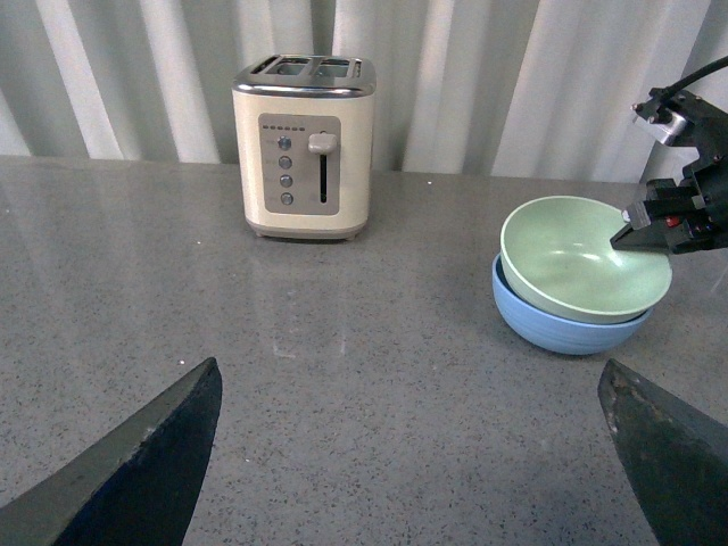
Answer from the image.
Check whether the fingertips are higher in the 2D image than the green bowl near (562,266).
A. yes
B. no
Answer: B
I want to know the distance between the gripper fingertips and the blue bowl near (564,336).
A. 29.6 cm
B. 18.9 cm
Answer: A
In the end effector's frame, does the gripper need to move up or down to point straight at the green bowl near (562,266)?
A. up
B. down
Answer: B
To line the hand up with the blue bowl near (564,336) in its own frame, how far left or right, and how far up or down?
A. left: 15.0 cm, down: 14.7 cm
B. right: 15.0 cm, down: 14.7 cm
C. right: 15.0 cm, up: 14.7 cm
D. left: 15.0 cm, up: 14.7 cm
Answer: B
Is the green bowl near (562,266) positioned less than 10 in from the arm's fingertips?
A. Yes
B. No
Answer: B
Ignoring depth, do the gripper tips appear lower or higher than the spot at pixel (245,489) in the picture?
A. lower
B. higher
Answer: B
